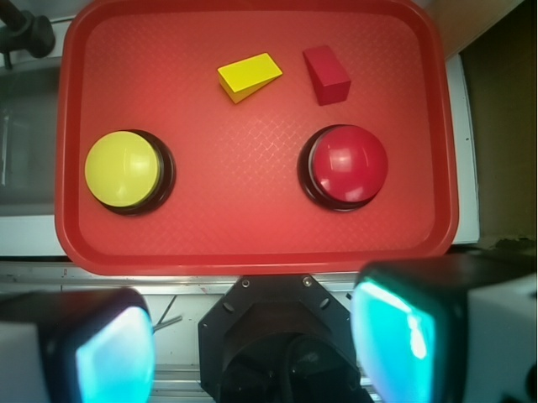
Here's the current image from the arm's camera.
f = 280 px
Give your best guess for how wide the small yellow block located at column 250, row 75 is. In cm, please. Probably around 3.4 centimeters.
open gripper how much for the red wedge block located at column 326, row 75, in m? Looks like 0.034 meters.
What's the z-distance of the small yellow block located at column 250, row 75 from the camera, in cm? Somewhere near 27.2 centimeters.
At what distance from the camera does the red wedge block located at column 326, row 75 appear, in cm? The depth is 27.2 centimeters.
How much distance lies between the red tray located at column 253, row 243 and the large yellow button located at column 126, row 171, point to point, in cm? Straight line: 13.9 centimeters.
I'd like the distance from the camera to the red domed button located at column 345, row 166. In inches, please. Roughly 10.0 inches.
